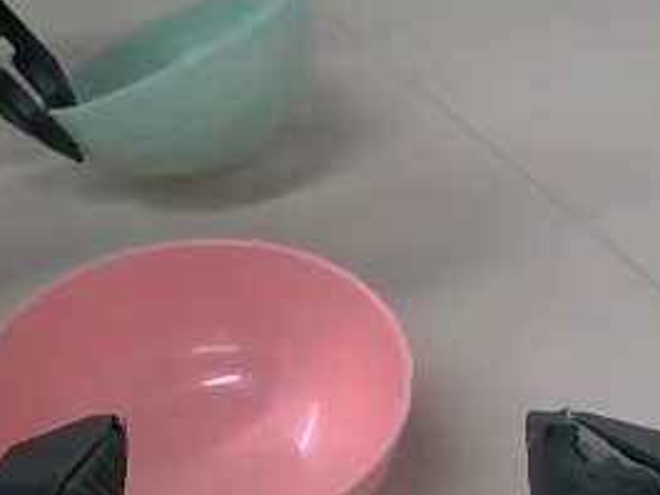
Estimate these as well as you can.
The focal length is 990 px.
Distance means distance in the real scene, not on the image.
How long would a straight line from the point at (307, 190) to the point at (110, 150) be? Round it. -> Best guess: 9 cm.
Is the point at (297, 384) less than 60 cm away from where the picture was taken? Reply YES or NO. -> YES
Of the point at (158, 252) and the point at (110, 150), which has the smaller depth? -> The point at (158, 252) is closer to the camera.
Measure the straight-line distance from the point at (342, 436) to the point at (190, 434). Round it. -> About 5 cm.
